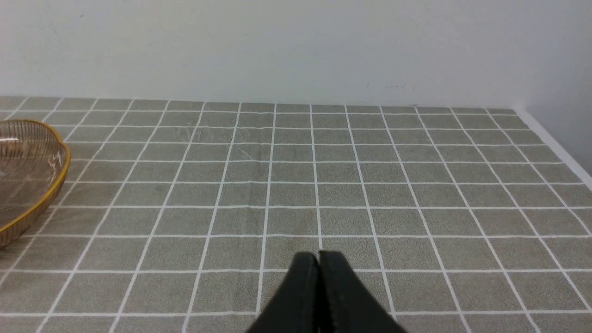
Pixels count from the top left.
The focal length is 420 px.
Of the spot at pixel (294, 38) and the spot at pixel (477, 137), the spot at pixel (477, 137) is lower.
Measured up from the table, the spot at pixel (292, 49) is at 2.9 inches.
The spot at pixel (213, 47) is 2.9 inches above the table.
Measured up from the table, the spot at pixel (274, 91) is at 0.7 inches.
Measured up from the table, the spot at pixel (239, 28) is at 3.9 inches.
